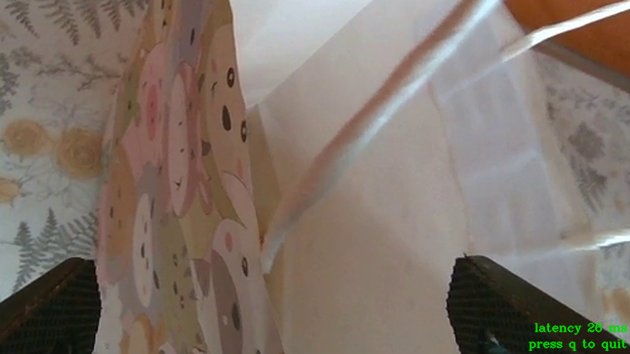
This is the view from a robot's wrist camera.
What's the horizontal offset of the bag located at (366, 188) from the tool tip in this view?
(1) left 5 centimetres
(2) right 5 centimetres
(2) right 5 centimetres
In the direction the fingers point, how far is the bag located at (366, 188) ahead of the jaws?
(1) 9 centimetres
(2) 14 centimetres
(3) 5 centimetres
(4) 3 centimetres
(2) 14 centimetres
